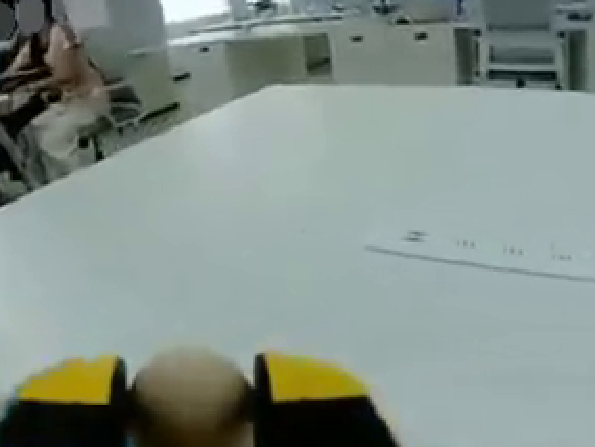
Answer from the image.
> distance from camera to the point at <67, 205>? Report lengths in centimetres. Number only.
47.9
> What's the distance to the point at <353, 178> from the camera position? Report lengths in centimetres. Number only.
48.2
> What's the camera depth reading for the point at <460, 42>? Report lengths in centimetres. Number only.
218.7
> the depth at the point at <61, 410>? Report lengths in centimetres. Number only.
7.6
